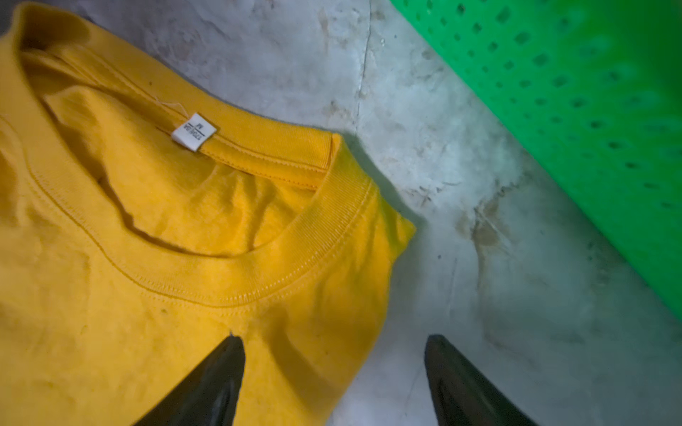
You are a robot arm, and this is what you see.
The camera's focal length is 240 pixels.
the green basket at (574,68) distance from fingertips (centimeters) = 10.7
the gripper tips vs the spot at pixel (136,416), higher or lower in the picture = higher
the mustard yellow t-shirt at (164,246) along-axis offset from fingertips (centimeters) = 3.4
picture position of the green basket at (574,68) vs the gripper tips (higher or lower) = higher
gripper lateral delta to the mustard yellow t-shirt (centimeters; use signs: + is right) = -8.5
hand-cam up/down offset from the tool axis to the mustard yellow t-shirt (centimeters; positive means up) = 2.1
